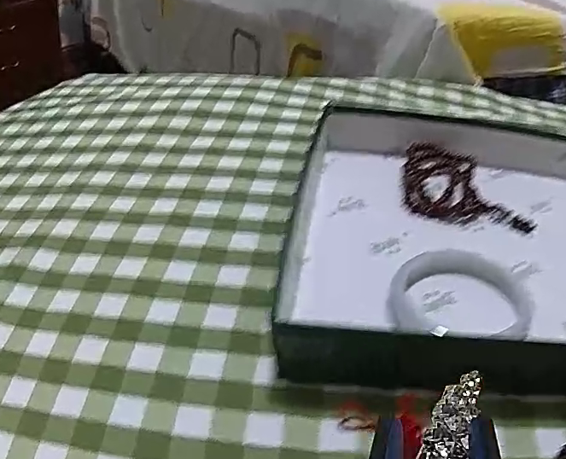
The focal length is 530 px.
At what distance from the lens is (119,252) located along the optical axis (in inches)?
11.24

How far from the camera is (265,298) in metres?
0.254

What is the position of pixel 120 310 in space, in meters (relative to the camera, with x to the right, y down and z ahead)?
(-0.081, 0.036, 0.249)

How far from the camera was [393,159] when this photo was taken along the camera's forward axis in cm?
36.2

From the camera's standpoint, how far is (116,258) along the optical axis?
281 mm

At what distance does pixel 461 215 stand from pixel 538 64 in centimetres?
42.0

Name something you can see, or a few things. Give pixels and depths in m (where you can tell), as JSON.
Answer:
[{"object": "dark green tray", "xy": [557, 363], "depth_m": 0.182}, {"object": "dark nightstand", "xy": [10, 32]}, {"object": "bed", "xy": [403, 7], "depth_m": 0.555}, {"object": "green checked cloth", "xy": [10, 348], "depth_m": 0.230}, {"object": "white bangle", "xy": [463, 297]}, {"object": "dark bead bracelet", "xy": [441, 182]}]

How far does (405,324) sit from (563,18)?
1.974 ft

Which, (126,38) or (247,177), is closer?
(247,177)

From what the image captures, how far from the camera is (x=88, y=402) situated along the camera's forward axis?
0.205 meters

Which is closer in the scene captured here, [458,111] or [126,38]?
[458,111]

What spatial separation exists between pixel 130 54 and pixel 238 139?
1.226 m

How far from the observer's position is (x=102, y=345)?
231mm

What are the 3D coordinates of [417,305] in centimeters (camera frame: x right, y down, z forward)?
(6.4, 3.6, 24.3)

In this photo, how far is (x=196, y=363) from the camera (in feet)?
0.726

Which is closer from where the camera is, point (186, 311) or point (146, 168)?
point (186, 311)

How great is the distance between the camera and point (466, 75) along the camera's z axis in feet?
1.749

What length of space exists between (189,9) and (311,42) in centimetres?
43.7
